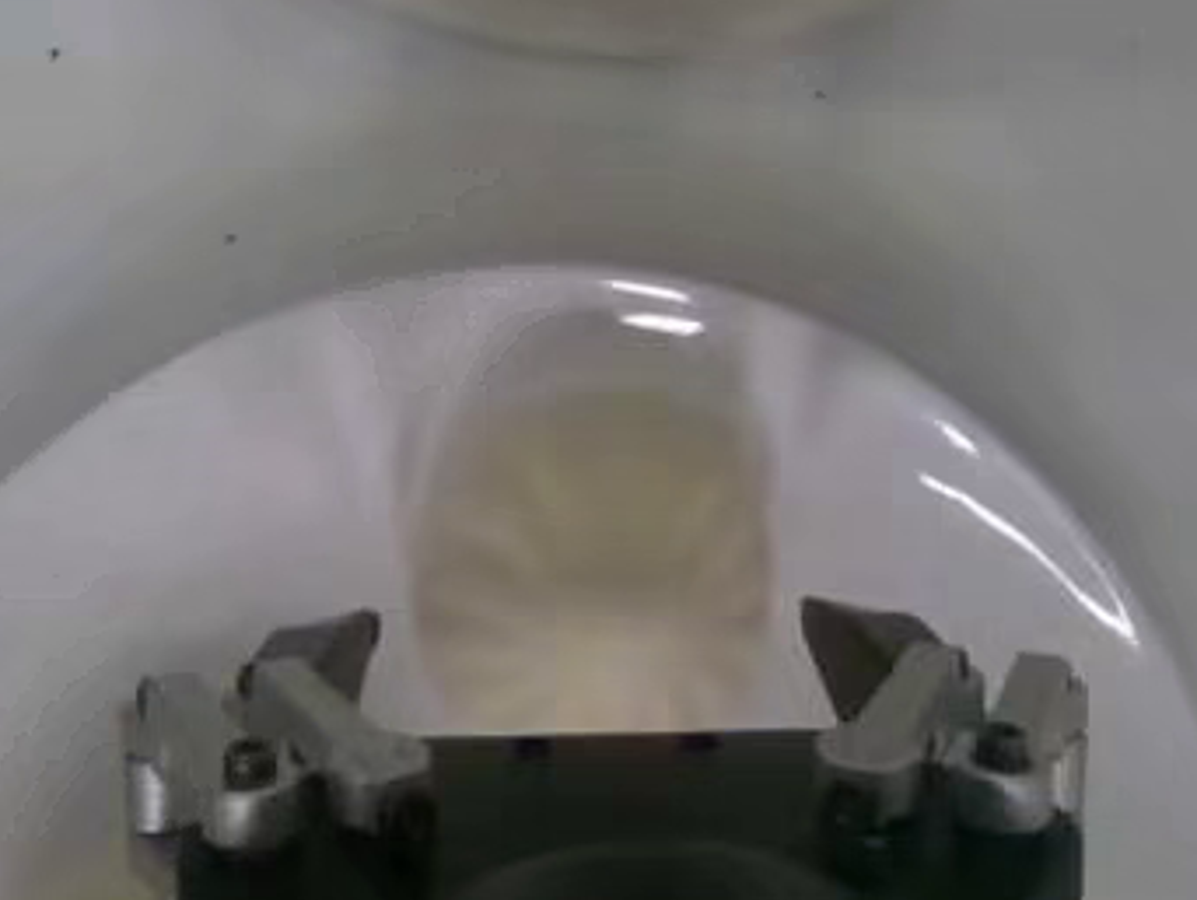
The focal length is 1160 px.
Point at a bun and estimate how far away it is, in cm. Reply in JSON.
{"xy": [593, 544], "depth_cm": 26.7}
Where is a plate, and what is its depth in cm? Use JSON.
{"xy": [71, 632], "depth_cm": 24.3}
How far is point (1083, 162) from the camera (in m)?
0.32
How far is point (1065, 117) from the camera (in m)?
0.32
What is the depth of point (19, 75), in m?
0.28
